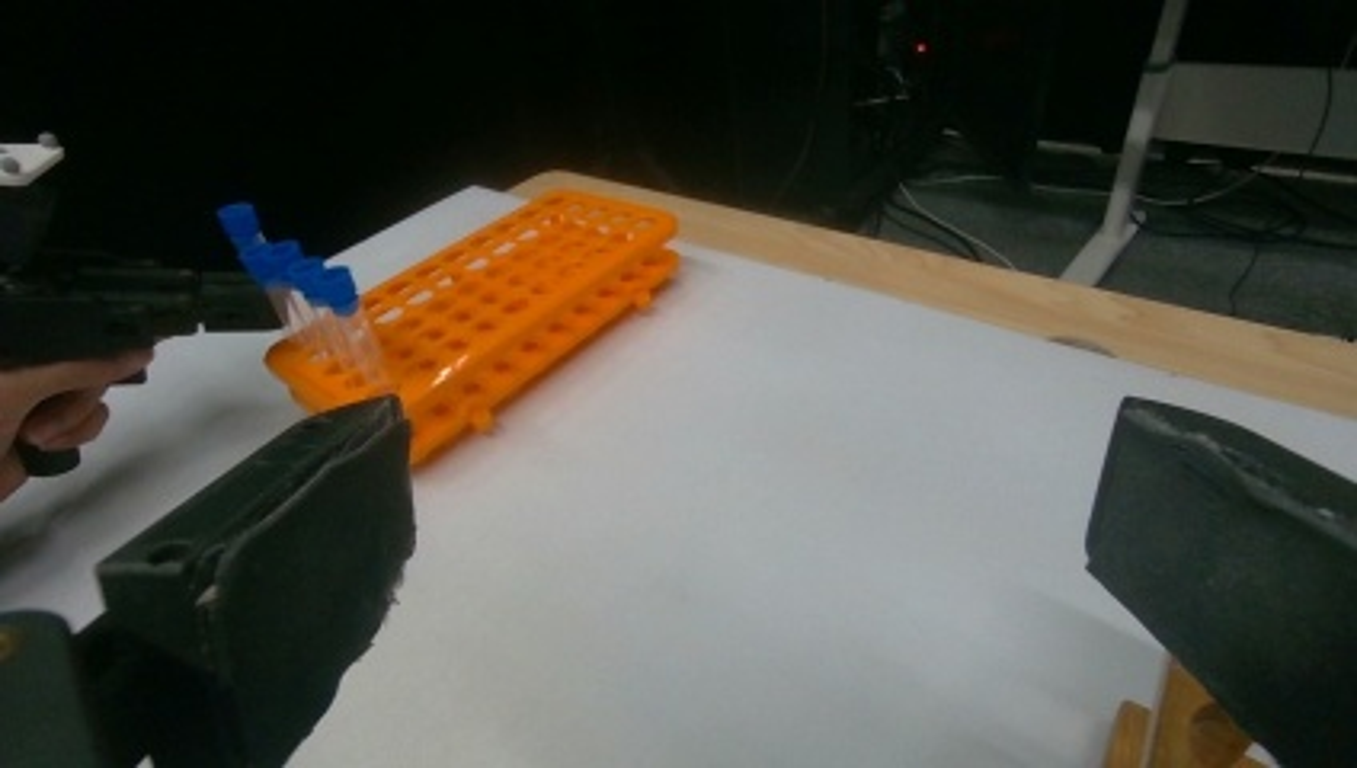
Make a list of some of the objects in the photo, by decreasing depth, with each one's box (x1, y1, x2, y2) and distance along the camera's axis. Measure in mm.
1. orange test tube rack: [266, 189, 678, 464], 389 mm
2. clear tube with blue cap: [317, 266, 390, 390], 333 mm

